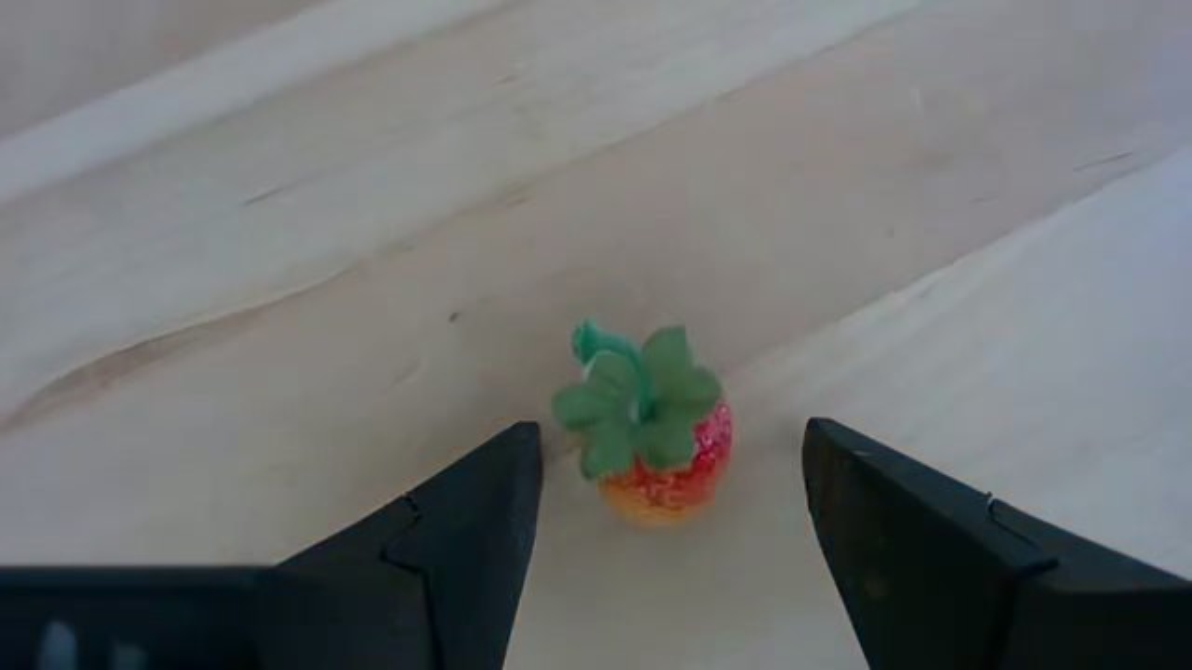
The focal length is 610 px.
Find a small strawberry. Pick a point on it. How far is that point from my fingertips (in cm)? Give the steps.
Where the fingertips would meet: pixel (657, 446), depth ≈ 11.0 cm
Small strawberry: pixel (647, 412), depth ≈ 9.8 cm
Ahead = object depth - fingertip depth = 9.8 - 11.0 = -1.2 cm
Right of the fingertips ≈ -0.3 cm
Down from the fingertips ≈ -0.7 cm
Straight-line distance = sqrt(ahead^2 + right^2 + down^2) = sqrt((-1.2)^2 + (-0.3)^2 + (-0.7)^2) = 1.4 cm
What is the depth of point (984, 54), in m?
0.115
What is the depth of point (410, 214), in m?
0.106
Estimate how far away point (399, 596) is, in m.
0.059
